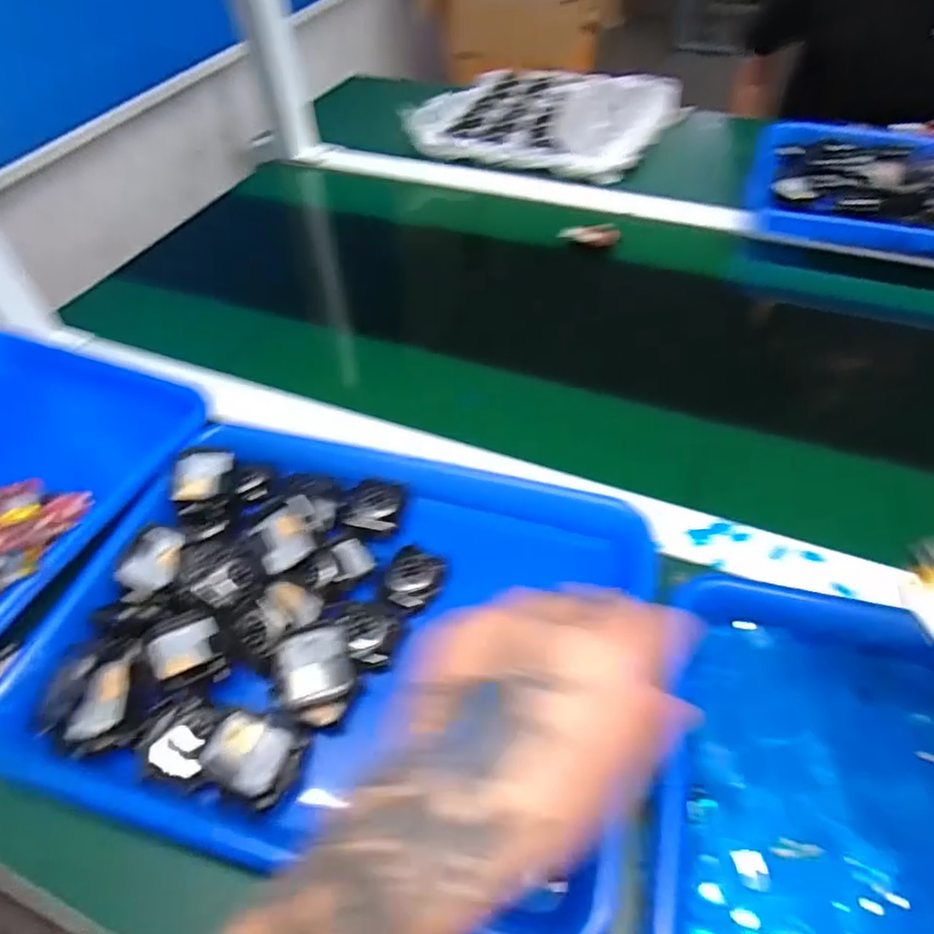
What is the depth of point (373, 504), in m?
0.424
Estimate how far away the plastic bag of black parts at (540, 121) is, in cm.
85.7
